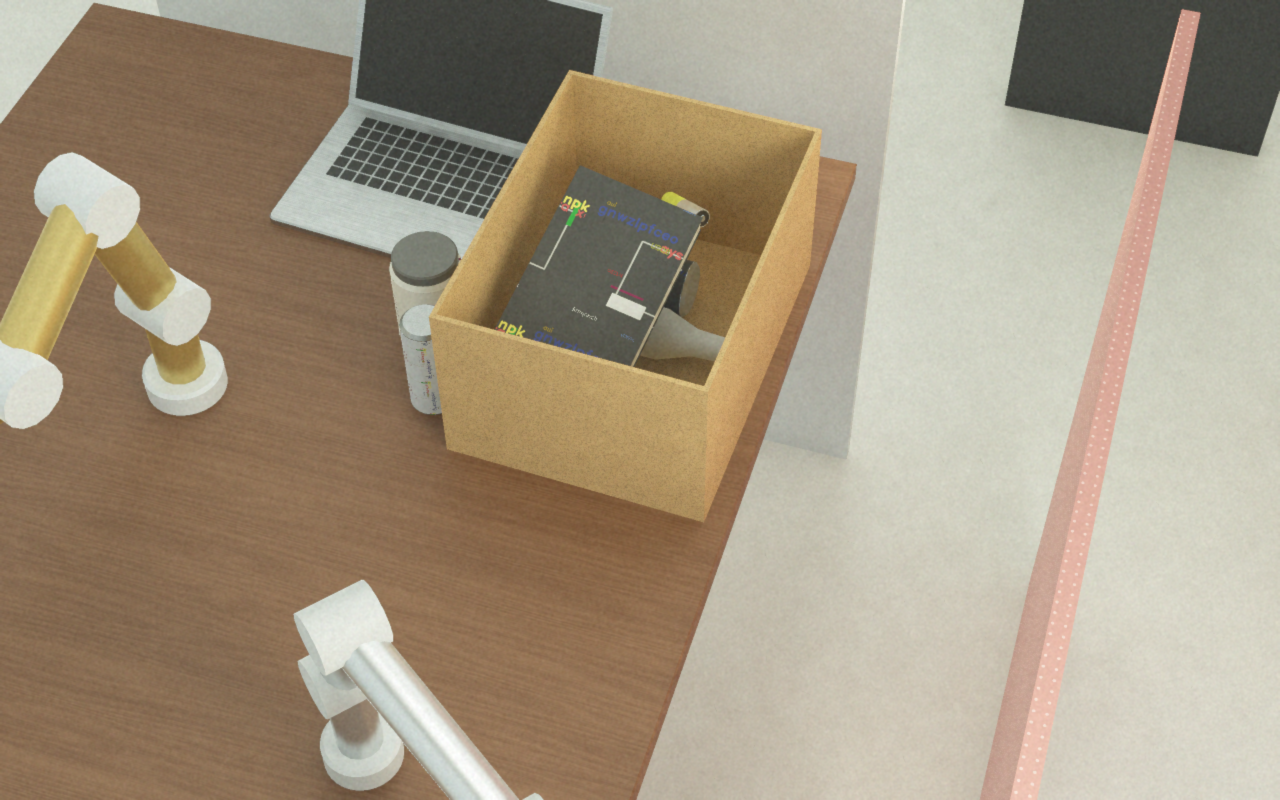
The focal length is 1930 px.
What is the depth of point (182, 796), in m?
1.865
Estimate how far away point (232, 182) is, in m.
2.401
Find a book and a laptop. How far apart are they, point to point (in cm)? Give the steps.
Book: pixel (602, 270), depth ≈ 208.7 cm
Laptop: pixel (438, 115), depth ≈ 243.8 cm
Difference in the image plane ≈ 30.7 cm
Depth difference = 243.8 − 208.7 = 35.1 cm
Distance = √(difference in the image plane² + depth difference²) = √(30.7² + 35.1²) = 46.6 cm
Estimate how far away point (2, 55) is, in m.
3.771
